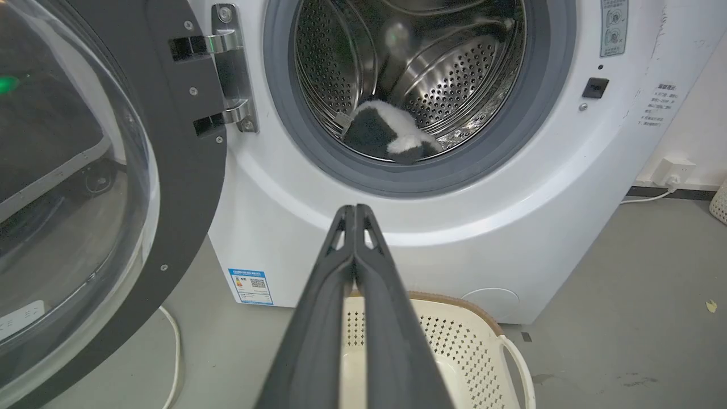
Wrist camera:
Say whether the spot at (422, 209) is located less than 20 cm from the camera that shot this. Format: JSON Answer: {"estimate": false}
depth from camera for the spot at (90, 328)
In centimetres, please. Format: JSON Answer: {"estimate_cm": 21}
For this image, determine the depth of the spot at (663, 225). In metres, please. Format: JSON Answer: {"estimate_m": 0.86}
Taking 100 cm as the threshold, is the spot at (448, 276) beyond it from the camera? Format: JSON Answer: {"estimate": false}
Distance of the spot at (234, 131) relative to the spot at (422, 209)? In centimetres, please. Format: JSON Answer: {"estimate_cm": 29}
